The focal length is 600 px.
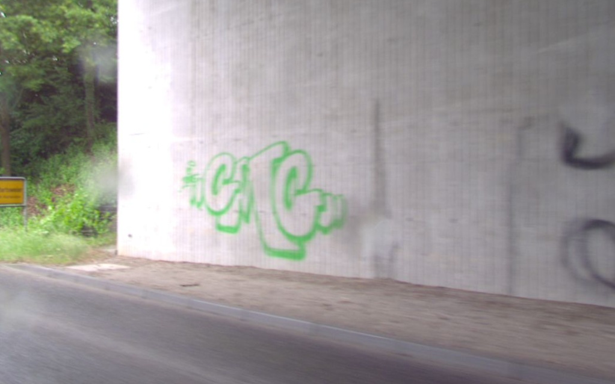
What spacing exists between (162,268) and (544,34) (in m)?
7.19

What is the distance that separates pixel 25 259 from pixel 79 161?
36.3 ft

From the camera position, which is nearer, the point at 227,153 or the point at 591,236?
the point at 591,236

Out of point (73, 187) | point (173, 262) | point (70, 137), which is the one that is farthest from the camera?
point (70, 137)

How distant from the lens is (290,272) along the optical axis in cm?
950

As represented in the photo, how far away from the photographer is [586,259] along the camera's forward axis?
22.4 feet

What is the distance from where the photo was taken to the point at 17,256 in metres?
11.7

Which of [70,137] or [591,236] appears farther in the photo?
[70,137]

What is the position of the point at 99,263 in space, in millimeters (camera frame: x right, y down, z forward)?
(-4143, 1390, 11623)

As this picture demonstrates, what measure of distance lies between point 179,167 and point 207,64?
2.01m

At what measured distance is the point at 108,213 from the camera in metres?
16.1

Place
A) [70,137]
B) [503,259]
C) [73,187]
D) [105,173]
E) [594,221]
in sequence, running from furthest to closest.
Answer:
[70,137] → [73,187] → [105,173] → [503,259] → [594,221]

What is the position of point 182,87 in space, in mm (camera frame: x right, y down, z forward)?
(-2446, -1964, 11449)

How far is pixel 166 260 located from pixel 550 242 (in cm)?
724

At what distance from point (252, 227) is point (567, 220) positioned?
4.99 meters

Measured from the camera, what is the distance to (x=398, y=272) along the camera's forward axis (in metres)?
8.33

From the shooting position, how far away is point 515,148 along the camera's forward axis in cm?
729

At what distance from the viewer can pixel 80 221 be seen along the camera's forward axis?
50.2 ft

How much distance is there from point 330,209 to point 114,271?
13.3 ft

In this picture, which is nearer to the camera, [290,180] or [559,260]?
[559,260]

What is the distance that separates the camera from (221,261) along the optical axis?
34.9 ft

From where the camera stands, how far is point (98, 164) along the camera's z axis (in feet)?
65.8

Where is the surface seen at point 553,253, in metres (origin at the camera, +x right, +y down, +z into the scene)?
(2.76, 0.67, 7.04)
